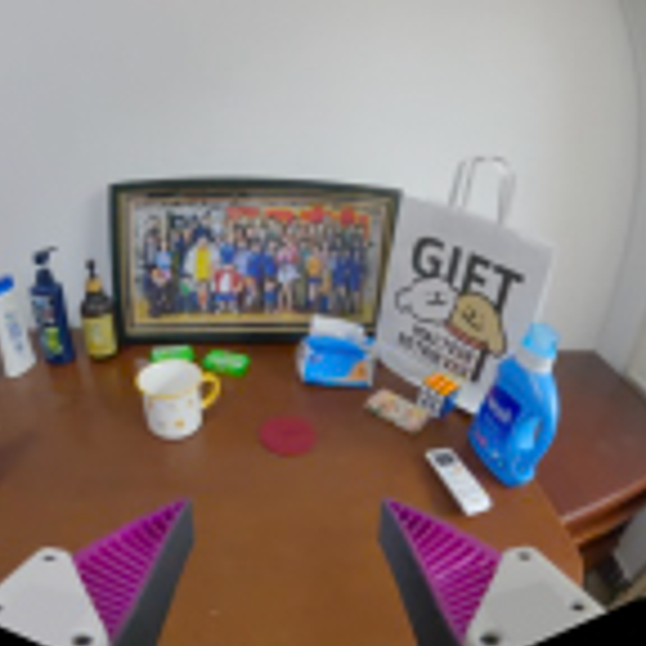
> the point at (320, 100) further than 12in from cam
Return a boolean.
true
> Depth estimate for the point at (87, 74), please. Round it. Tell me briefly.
I'd estimate 23in.
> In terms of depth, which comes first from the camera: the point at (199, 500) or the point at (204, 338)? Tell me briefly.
Closer: the point at (199, 500)
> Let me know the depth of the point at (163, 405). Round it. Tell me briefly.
Estimated at 20in.
